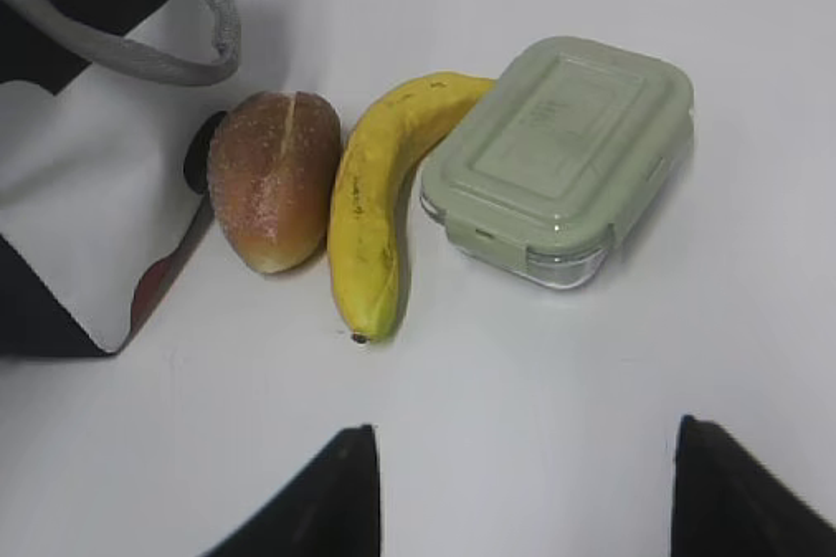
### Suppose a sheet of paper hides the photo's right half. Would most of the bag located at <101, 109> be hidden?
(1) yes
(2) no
2

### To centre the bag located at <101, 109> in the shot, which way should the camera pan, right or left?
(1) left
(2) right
1

